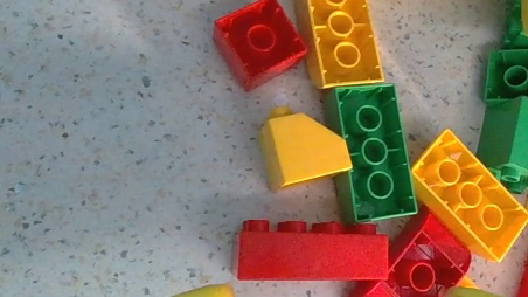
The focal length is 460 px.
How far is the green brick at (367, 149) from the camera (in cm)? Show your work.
Physical span ≈ 6.4 cm
Opposite edges: (357, 86), (379, 219)
Apparent span = √((379 − 357)² + (219 − 86)²) = 135 px
Distance from the camera = focal length × physical span / apparent span = 460 × 6.4 / 135 = 21.8 cm
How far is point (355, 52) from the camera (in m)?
0.223
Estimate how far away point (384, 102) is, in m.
0.224
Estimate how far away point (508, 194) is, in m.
0.229
